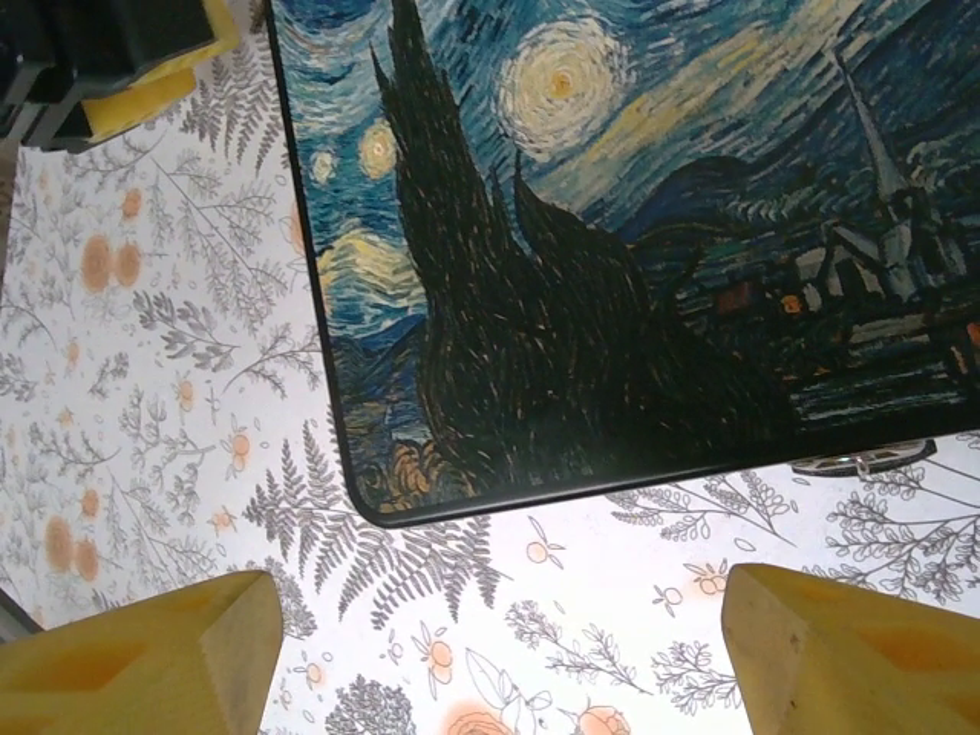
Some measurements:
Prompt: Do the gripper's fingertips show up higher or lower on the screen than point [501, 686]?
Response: Higher

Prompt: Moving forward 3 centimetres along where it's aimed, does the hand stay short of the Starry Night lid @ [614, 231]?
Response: Yes

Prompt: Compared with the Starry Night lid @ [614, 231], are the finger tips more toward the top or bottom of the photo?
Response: Bottom

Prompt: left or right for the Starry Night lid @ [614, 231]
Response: Right

